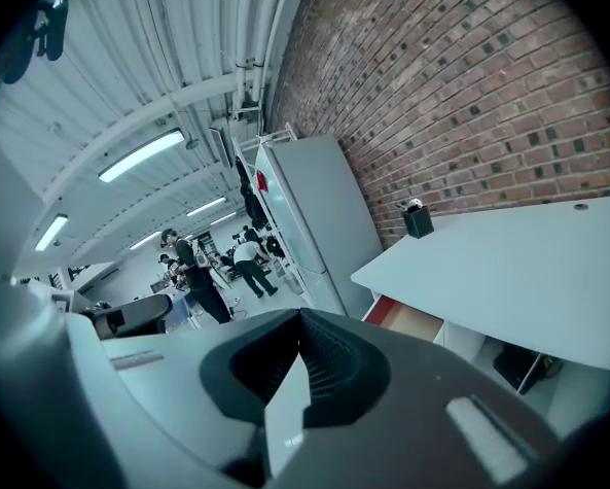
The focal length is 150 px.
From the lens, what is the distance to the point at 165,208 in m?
3.24

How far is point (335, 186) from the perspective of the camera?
96.8 cm

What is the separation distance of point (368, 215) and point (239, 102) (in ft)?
6.16

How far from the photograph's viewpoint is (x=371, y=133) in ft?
2.57

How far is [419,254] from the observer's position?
1.646ft

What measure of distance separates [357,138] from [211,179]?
3762mm

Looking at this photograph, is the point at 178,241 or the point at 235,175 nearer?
the point at 178,241

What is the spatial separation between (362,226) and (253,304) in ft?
7.97

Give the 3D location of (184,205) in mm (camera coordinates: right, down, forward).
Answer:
(-3452, -1088, 3692)

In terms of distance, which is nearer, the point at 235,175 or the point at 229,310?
the point at 229,310

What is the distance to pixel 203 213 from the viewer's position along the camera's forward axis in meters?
4.17

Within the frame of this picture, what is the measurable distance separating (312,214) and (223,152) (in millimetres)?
2355

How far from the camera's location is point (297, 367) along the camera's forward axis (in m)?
1.08

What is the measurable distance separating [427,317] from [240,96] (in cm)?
227.5

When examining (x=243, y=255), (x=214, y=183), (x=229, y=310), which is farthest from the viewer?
(x=214, y=183)

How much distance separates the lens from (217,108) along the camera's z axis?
1530 millimetres

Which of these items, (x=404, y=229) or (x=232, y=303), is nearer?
(x=404, y=229)

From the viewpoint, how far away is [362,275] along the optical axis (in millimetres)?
576

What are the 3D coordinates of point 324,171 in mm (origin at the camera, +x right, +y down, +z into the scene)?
(128, -471, 939)

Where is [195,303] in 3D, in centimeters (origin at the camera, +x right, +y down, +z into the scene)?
(-148.7, 82.5, 181.0)

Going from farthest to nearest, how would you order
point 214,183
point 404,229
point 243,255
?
point 214,183, point 243,255, point 404,229

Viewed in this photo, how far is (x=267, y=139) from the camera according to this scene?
0.92 m

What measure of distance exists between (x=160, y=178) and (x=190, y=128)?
1.36 meters
